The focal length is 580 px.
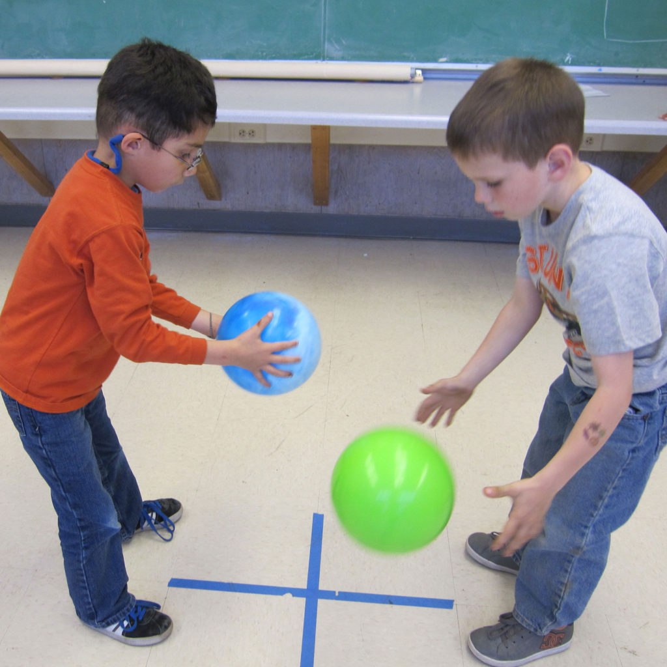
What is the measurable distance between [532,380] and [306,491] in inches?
43.7

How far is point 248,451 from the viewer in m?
2.05

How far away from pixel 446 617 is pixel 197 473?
0.92 metres

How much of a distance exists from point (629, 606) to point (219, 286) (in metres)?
2.23

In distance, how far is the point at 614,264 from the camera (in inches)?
36.5

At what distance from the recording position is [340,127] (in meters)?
3.14

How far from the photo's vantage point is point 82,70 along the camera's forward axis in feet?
9.53

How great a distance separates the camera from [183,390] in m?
2.33

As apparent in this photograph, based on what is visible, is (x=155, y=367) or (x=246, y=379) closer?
(x=246, y=379)

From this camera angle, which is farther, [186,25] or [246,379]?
[186,25]

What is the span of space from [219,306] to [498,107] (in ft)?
6.82

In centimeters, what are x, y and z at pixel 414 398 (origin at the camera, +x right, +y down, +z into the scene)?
(32, 26, 233)

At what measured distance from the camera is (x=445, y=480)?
1.29 meters

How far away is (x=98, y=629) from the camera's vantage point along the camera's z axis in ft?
4.87

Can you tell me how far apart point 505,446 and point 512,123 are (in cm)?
141

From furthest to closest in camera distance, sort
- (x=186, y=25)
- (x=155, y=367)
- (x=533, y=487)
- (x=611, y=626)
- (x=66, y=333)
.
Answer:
(x=186, y=25), (x=155, y=367), (x=611, y=626), (x=66, y=333), (x=533, y=487)

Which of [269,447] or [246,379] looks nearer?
[246,379]

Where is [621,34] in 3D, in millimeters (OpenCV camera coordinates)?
(1427, -1482, 2881)

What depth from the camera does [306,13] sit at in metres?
2.92

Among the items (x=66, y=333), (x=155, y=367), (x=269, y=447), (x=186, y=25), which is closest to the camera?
(x=66, y=333)

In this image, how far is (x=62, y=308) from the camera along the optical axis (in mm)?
1170

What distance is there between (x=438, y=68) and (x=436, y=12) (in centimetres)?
26

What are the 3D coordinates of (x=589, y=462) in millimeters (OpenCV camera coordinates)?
(524, 263, 1187)
